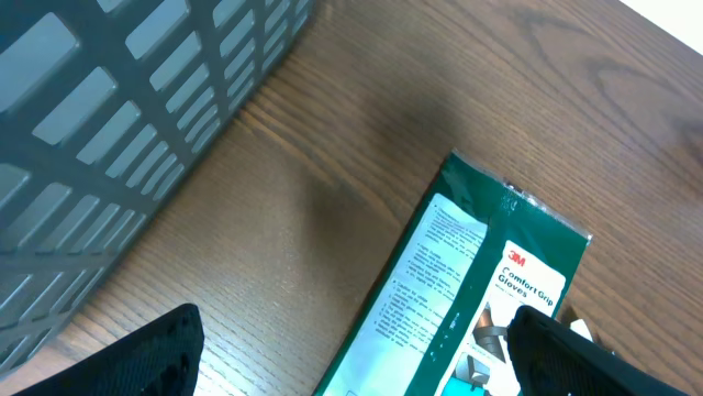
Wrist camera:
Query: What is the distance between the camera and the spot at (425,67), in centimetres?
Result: 32 cm
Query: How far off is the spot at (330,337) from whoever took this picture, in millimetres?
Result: 259 mm
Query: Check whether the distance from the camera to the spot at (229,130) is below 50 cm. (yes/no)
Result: Yes
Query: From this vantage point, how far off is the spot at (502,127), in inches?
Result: 13 in
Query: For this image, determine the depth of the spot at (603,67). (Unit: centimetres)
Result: 36 cm
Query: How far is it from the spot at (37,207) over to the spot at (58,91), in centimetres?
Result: 4 cm
